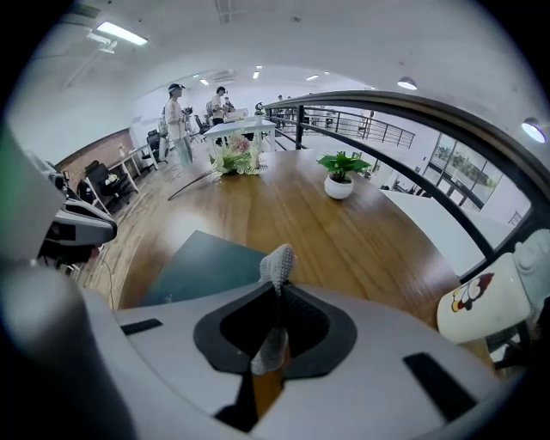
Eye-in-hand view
Judging by depth only, is the cloth near [277, 262] nearer to the viewer than the notebook near [202, 267]? (yes/no) Yes
Judging by depth only, is the spot at pixel [300, 139] nearer to the viewer than the spot at pixel [242, 249]? (yes/no) No
Judging by depth only, is the spot at pixel [206, 167] nearer to the viewer than the small potted plant near [339, 176]? (yes/no) No
Judging by depth only, is the spot at pixel [396, 242] nearer to the viewer than the spot at pixel [239, 114]? (yes/no) Yes
What distance separates the spot at pixel [165, 250] from the camera (m)? The spot at pixel [165, 250] sits about 0.183 metres away.
does the spot at pixel [273, 205] sit further than 0.1 metres away from the lens
(yes/no) Yes
